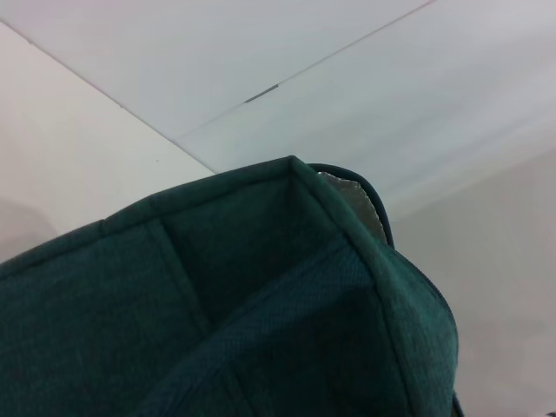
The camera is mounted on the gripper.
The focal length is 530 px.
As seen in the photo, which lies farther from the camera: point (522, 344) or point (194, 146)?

Point (522, 344)

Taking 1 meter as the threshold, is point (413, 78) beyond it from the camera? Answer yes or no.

No

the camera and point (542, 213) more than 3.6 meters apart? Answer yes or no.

No

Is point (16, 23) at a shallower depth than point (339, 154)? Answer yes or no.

Yes

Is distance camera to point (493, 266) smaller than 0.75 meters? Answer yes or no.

No

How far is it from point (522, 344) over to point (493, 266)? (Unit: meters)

0.223 meters

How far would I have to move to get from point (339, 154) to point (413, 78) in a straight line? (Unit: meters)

0.197 meters

